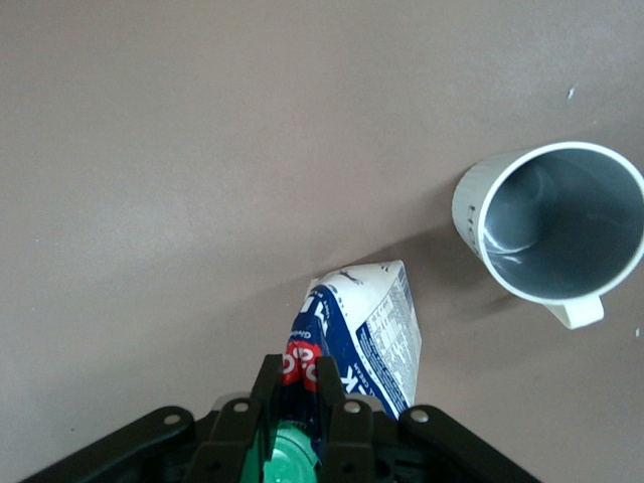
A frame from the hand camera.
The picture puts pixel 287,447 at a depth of 5.4 inches.
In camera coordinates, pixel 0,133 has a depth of 13.2 inches.
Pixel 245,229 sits 12.6 inches from the camera.
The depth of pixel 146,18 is 11.7 inches.
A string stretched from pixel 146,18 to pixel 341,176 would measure 7.6 inches.
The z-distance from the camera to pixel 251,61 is 11.5 inches.
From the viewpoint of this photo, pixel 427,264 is 11.9 inches away.
